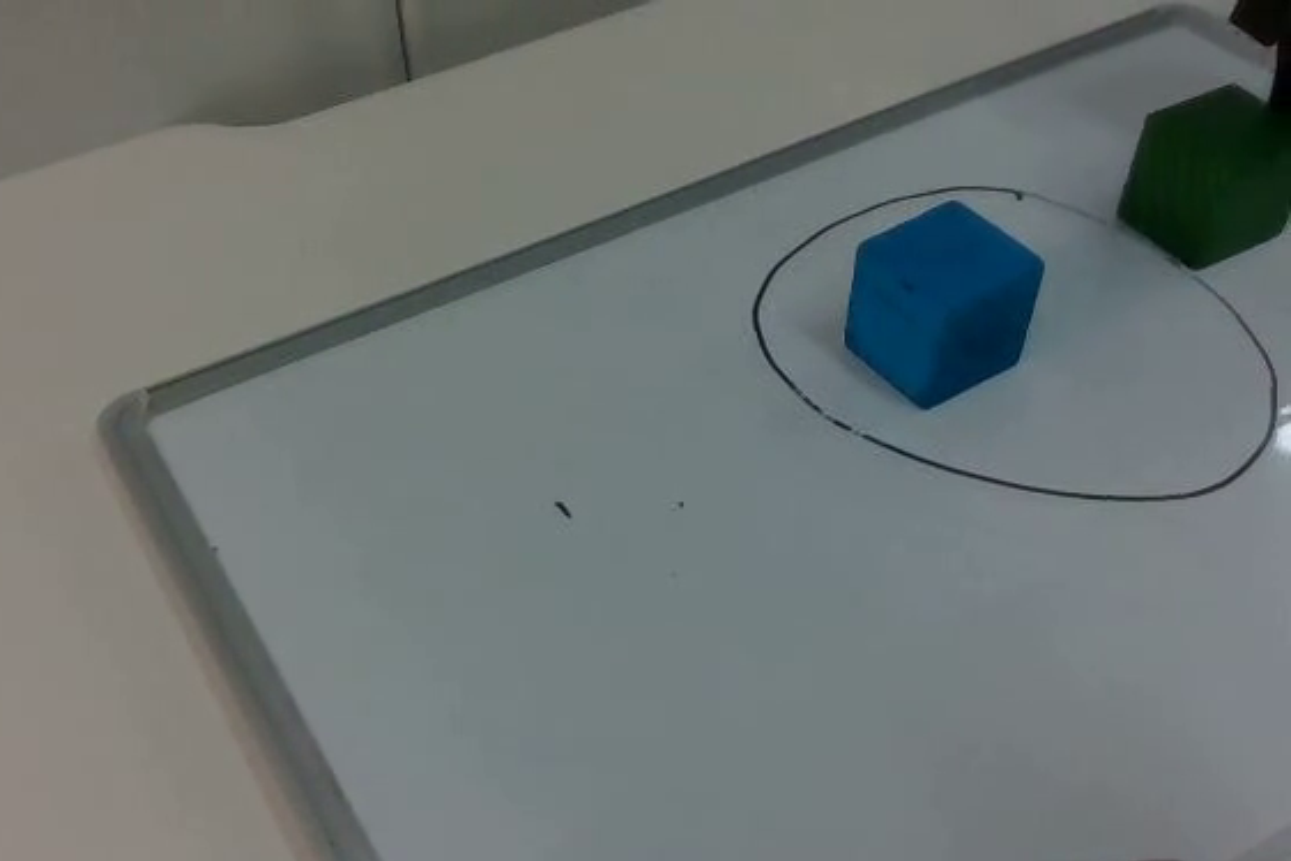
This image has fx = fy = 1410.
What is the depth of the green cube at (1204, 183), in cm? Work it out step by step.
Actual size ≈ 7.5 cm
Edge pixels: (1204, 93), (1204, 268)
Size in the image = 268 - 93 = 175 px
Distance = focal length · actual size / size in the image = 1410 · 7.5 / 175 = 60.4 cm
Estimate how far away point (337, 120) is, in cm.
71.7
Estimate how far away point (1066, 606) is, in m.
0.485
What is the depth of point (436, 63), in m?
0.787
